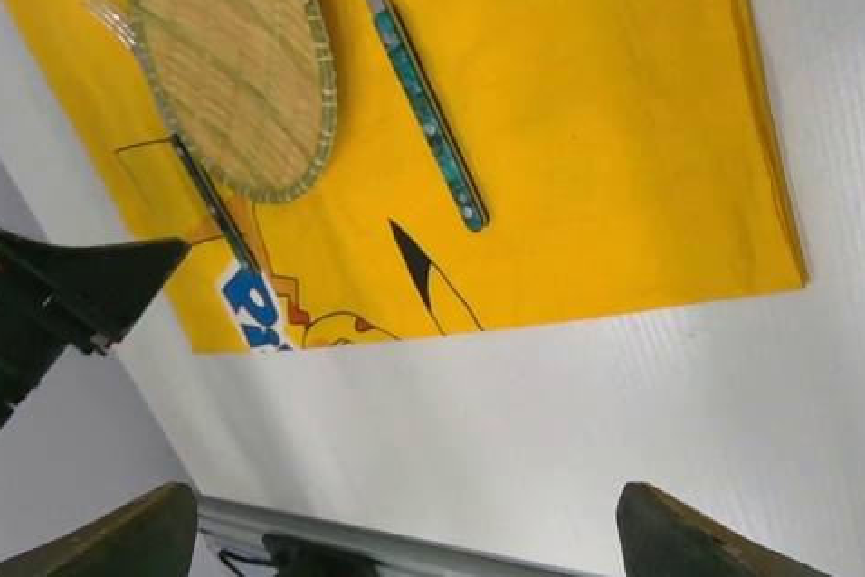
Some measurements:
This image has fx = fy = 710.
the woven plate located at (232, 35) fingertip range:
37.0 centimeters
